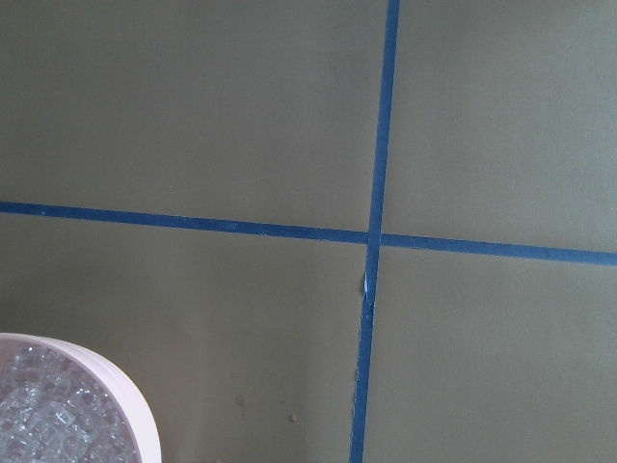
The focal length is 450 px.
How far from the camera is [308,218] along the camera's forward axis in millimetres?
376

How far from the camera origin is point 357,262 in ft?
1.211

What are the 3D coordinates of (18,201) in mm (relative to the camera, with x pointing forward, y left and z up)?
(396, 259, 26)

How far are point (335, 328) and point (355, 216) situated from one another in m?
0.094

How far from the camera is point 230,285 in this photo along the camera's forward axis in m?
0.375

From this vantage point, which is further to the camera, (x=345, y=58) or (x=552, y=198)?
(x=345, y=58)

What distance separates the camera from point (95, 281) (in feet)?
1.258

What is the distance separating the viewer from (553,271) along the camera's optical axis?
1.174 ft

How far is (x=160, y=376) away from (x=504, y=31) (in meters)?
0.412

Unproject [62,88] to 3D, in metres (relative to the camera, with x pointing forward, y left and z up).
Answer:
(0.405, 0.225, 0.129)

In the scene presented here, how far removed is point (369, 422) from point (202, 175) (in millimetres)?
248

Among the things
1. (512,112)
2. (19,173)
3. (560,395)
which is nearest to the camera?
(560,395)

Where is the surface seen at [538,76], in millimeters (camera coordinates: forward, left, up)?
(374, -192, 129)

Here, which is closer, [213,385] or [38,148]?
[213,385]

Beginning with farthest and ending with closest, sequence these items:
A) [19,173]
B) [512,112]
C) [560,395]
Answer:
[19,173]
[512,112]
[560,395]

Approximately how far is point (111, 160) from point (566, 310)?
1.317 ft

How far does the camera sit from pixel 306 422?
359mm

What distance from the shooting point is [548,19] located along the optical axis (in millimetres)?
379

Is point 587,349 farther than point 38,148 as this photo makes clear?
No

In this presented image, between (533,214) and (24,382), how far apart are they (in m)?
0.417

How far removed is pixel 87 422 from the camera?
32.7 cm

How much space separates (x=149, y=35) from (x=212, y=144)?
119 millimetres

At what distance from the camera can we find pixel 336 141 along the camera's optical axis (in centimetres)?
38.1
